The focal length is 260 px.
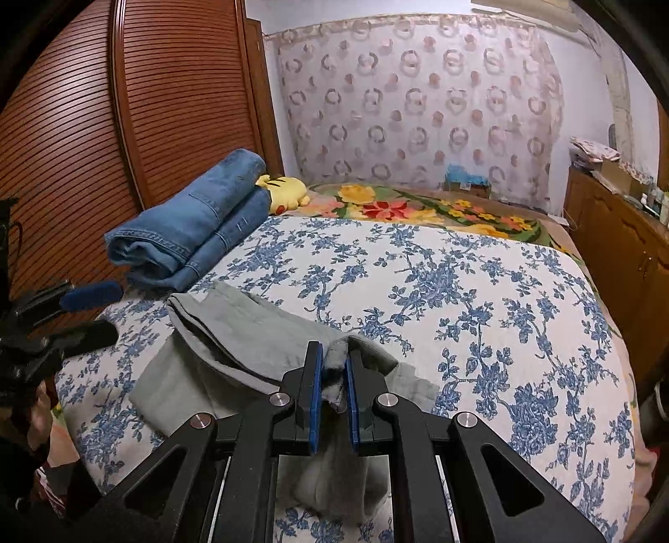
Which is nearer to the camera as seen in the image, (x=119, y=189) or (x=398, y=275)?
(x=398, y=275)

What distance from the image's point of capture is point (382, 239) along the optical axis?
341mm

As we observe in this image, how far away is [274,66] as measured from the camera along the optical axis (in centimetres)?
154.5

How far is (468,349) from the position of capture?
189 millimetres

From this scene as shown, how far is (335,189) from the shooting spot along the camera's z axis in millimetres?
1347

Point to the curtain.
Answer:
(418,104)

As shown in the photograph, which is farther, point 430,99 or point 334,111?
point 334,111

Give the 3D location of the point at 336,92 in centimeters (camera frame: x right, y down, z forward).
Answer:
(3.6, -147.0, 158.4)

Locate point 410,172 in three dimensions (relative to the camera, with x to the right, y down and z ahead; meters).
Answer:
(0.591, -0.866, 1.783)

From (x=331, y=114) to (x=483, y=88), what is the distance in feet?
3.838

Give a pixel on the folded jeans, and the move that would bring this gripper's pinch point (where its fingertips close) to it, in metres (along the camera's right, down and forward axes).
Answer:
(196, 225), offset (-0.178, -0.118, 0.177)

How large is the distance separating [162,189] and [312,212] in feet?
2.108

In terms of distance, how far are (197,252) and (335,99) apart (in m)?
1.914

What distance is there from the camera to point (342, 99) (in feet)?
5.278

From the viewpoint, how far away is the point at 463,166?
1579 millimetres

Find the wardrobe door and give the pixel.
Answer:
[125,125]

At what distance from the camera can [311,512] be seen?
0.119m

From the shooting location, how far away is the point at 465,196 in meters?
1.184

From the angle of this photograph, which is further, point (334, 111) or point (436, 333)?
point (334, 111)

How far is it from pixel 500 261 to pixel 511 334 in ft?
0.396
